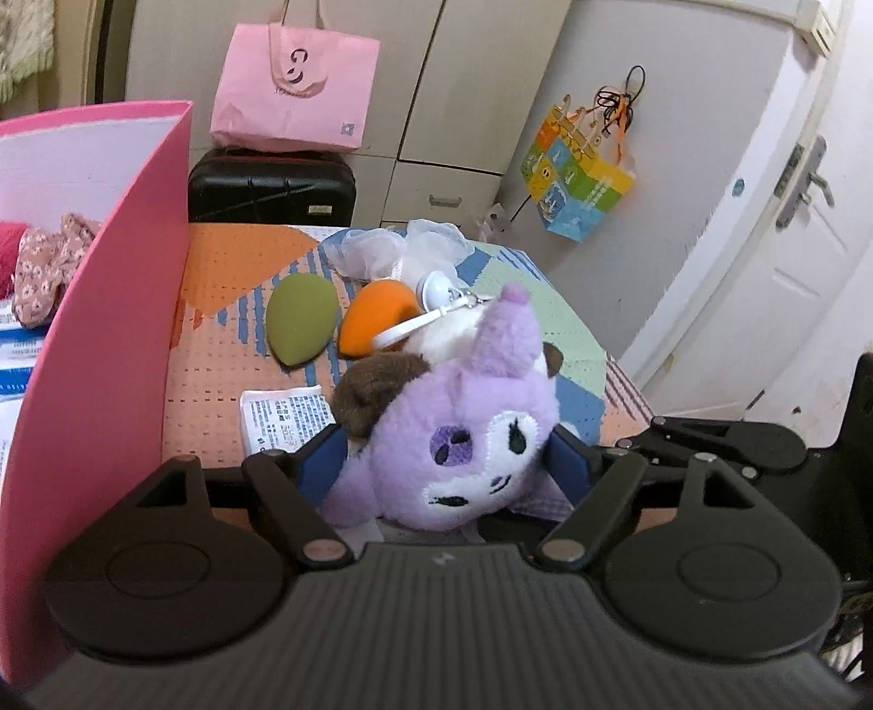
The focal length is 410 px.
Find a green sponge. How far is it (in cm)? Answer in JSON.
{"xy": [304, 304], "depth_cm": 20.3}
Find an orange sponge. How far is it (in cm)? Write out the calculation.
Position in the image: (383, 304)
Opposite edges: (338, 343), (408, 287)
Span in pixels = sqrt((408 - 338)^2 + (343 - 287)^2) = 90 px
Actual span ≈ 5.0 cm
Distance = focal length * actual span / span in pixels = 410 * 5.0 / 90 = 22.8 cm
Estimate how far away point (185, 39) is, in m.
0.547
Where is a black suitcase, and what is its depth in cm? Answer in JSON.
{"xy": [232, 185], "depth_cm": 64.9}
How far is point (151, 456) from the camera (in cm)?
12.3
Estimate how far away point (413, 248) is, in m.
0.257
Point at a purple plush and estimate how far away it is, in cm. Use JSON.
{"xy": [453, 452], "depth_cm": 12.8}
